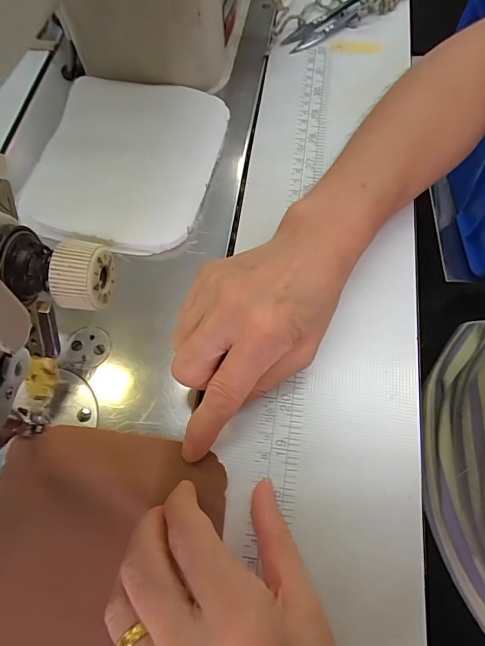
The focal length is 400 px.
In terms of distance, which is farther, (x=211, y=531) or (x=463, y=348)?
(x=463, y=348)

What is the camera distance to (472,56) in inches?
10.04

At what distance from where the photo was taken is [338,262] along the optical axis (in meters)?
0.22

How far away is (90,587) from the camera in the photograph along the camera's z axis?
0.19 meters

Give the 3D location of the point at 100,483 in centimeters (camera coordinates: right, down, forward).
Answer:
(-7.4, 8.3, 20.9)

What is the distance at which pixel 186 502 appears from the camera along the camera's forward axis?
17.4cm

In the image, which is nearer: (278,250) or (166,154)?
(278,250)

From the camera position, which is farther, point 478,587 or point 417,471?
point 478,587

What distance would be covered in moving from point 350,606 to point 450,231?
0.53 metres

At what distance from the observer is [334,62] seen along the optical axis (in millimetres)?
338

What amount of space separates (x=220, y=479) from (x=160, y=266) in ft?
0.46

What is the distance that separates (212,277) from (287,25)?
0.28 m

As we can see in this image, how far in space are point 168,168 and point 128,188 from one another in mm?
32

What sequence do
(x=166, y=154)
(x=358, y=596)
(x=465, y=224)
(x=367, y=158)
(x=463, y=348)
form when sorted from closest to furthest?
(x=358, y=596)
(x=367, y=158)
(x=166, y=154)
(x=463, y=348)
(x=465, y=224)

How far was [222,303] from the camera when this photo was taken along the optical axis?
188 mm

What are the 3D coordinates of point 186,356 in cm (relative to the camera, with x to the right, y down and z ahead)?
(-2.7, 1.6, 19.5)

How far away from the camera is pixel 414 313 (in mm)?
278

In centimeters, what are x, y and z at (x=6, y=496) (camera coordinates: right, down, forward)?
(-12.1, 8.9, 20.6)

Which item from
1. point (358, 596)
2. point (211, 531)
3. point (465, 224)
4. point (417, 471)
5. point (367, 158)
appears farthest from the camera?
point (465, 224)

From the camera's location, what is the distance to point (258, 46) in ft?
1.14

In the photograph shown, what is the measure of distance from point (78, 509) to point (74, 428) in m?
0.04

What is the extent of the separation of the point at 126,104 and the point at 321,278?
0.21 meters

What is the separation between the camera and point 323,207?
0.744ft
